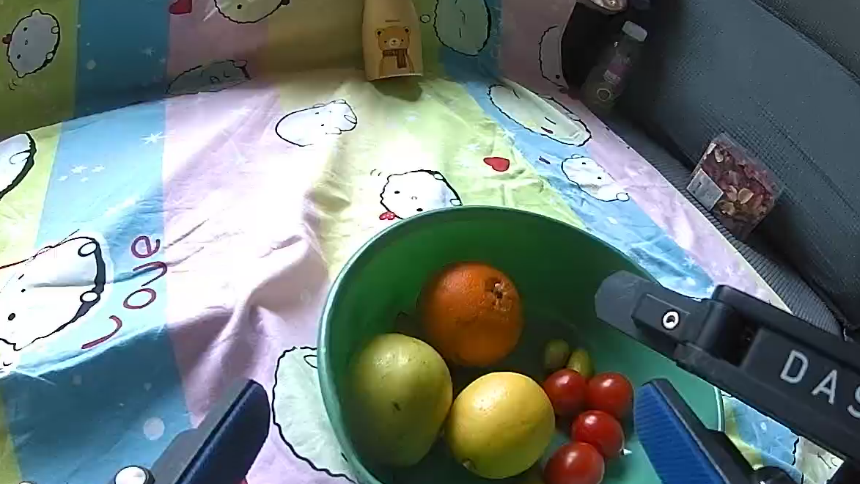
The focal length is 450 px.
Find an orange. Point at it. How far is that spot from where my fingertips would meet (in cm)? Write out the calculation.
Where the fingertips would meet: at (456, 374), depth ≈ 13.1 cm
Orange: at (470, 308), depth ≈ 23.9 cm
Ahead = object depth − fingertip depth = 23.9 − 13.1 = 10.8 cm
Right of the fingertips ≈ 0.7 cm
Down from the fingertips ≈ -0.7 cm
Total distance = √(ahead² + right² + down²) = √(10.8² + 0.7² + (-0.7)²) = 10.8 cm
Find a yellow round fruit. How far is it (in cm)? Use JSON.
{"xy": [498, 430], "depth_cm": 19.4}
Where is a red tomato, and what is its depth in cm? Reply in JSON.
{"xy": [575, 467], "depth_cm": 20.7}
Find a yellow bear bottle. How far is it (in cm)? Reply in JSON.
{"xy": [392, 50], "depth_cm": 45.5}
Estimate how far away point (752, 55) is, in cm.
55.6
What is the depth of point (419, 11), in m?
0.516
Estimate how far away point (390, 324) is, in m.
0.256
